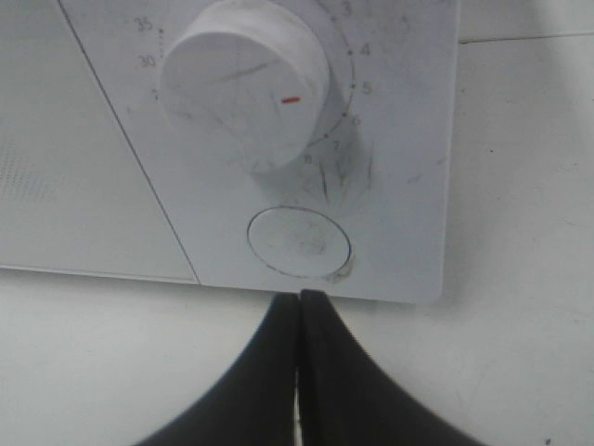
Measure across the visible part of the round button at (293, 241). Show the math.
Physical size ≈ 3.7 cm
Opposite edges: (247, 234), (351, 251)
Size in the image = sqrt((351 - 247)^2 + (251 - 234)^2) = 105 px
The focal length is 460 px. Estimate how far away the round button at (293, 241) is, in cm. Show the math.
Depth = focal length * physical size / size in the image = 460 * 3.7 / 105 = 16.2 cm
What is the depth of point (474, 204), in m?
0.23
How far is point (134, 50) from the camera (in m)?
0.12
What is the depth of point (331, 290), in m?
0.17
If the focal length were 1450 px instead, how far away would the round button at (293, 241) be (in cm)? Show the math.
Depth = focal length * physical size / size in the image = 1450 * 3.7 / 105 = 51.1 cm
